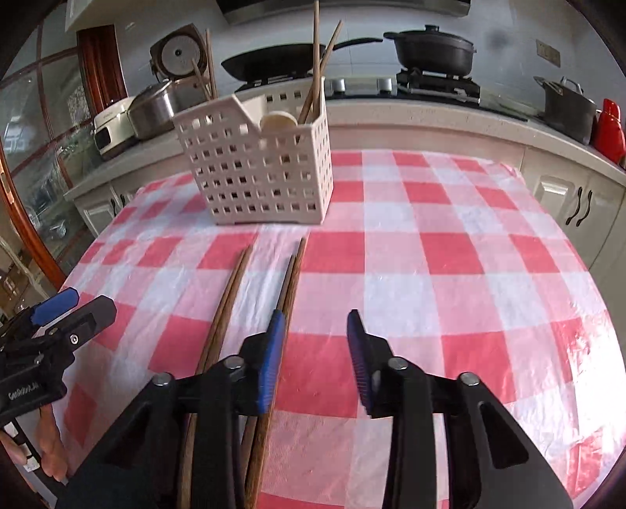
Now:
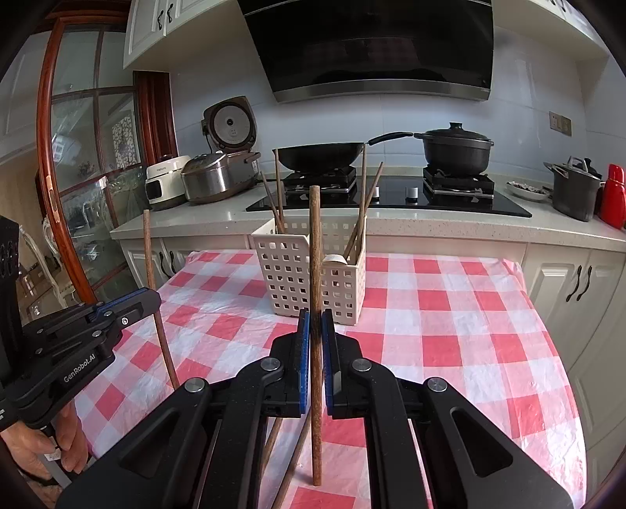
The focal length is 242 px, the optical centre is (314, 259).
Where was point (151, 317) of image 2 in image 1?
[89, 264]
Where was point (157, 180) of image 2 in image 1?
[104, 127]
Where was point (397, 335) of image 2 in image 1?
[383, 232]
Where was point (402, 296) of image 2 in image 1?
[384, 188]
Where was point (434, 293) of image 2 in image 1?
[426, 186]
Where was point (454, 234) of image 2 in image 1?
[441, 124]
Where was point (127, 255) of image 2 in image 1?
[83, 214]
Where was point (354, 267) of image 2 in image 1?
[308, 128]
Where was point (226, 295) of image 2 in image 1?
[164, 218]
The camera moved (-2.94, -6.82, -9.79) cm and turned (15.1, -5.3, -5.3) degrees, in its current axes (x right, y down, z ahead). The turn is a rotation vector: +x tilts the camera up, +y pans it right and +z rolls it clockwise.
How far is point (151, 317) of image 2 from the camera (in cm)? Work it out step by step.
Same point in image 1: (89, 264)
Lens distortion: too large to triangulate
Estimated depth ≈ 40.9 cm
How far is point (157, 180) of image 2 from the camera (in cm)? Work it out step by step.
Same point in image 1: (104, 127)
Lens distortion: too large to triangulate
Estimated depth ≈ 86.5 cm
